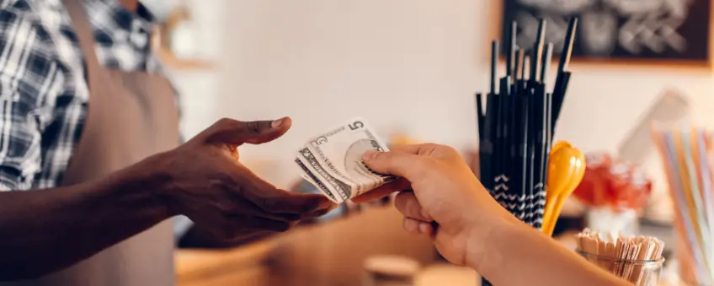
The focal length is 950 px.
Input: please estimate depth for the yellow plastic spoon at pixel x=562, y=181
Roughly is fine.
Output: Looks like 39 in.
